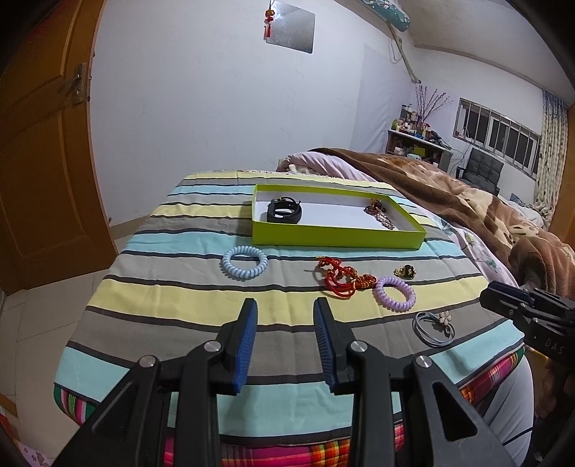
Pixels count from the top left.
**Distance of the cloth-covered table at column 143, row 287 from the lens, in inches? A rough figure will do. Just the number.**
8

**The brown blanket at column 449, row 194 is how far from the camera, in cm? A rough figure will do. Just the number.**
70

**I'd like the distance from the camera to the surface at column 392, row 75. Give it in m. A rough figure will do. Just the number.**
1.66

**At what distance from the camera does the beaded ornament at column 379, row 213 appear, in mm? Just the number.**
399

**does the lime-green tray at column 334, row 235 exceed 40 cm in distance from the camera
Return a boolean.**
false

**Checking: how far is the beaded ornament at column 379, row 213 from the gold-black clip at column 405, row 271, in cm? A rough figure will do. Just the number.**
17

